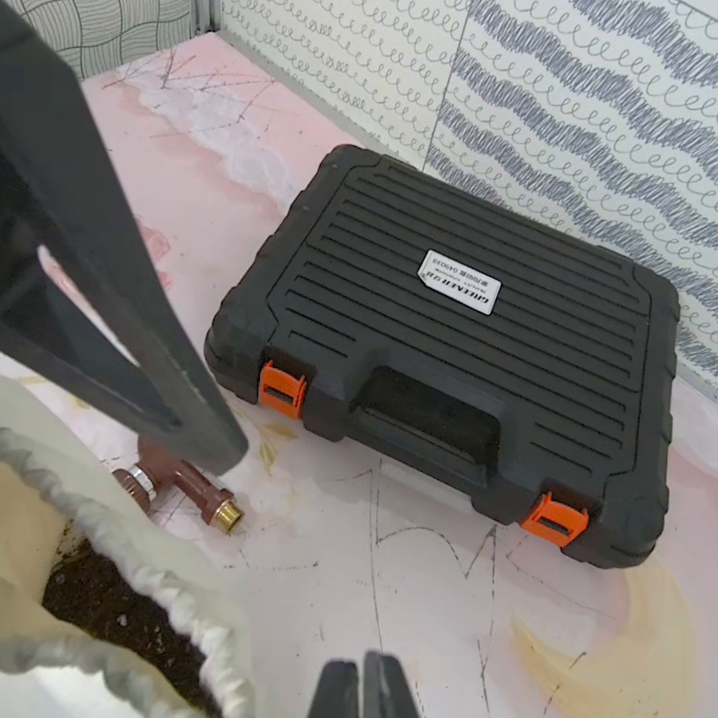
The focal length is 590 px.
**What is the distance between the camera and the black tool case at column 442, row 332?**
48.3 cm

**The black tool case at column 442, row 332 width?**
35.5 cm

